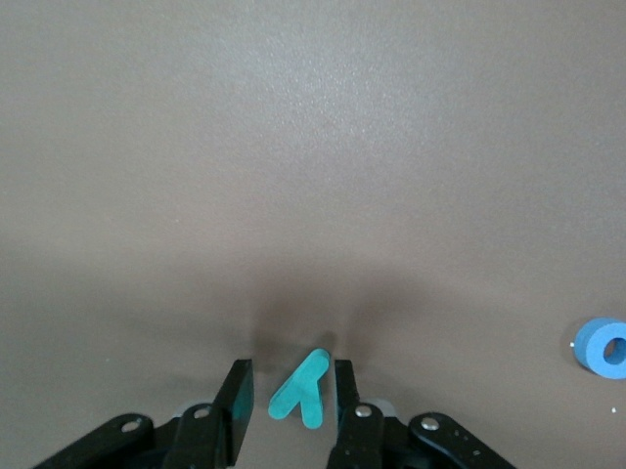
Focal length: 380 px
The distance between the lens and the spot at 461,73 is 14.9cm.
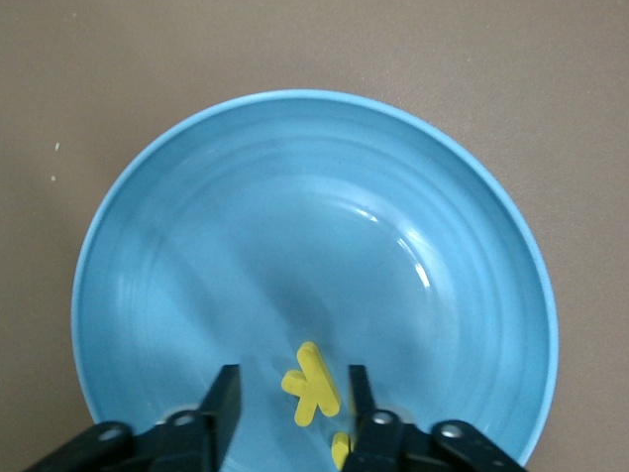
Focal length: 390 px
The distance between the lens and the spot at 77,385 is 19.9cm.
